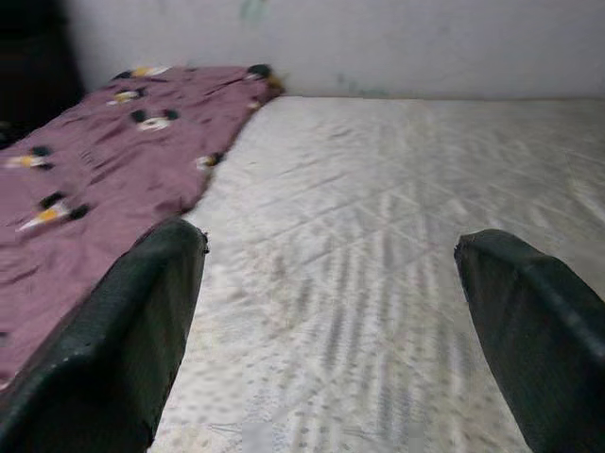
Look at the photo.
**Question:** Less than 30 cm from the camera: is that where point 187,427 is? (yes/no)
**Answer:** no

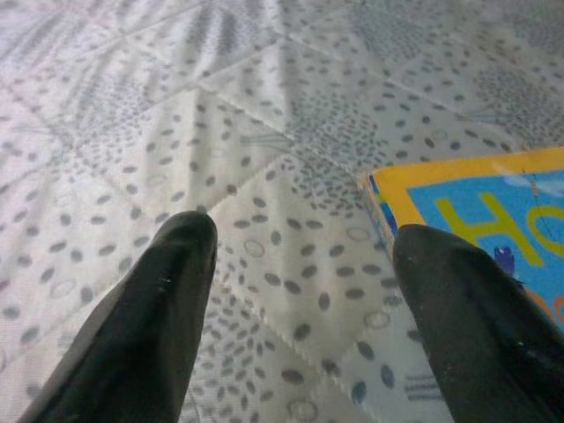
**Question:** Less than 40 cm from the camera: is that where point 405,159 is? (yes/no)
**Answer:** yes

